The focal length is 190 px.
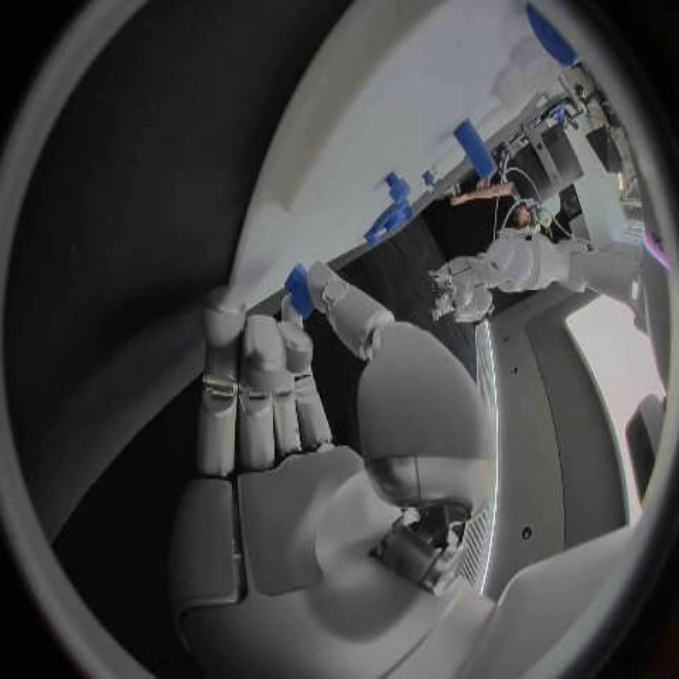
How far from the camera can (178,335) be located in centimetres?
9.8

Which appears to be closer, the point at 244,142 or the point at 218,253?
the point at 244,142

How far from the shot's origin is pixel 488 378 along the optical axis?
1773 mm

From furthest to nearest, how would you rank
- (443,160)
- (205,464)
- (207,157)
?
(443,160)
(205,464)
(207,157)

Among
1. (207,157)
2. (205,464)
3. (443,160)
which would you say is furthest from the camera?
(443,160)

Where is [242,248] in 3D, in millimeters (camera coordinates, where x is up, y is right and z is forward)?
(33, -42, 77)

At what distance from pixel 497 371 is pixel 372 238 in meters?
2.39

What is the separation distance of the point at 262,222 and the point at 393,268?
4.308 feet

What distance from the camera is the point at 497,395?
1.56 metres

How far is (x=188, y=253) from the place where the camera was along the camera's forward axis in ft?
0.19

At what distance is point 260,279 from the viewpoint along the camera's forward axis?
124mm

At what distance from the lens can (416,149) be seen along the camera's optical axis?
0.09m

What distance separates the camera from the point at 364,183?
87 millimetres

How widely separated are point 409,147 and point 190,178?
4.06 inches

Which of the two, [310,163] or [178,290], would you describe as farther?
[178,290]

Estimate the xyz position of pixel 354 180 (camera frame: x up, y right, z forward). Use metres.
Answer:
(0.059, 0.009, 0.076)

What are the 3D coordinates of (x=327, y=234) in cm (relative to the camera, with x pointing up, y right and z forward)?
(6.6, -0.5, 14.1)

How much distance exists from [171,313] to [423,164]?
0.21 meters

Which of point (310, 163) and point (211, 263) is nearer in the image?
point (310, 163)

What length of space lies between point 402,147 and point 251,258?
9.0cm

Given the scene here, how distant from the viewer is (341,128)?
0.04 meters

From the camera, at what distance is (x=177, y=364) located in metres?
0.13

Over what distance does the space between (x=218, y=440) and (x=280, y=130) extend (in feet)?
0.31
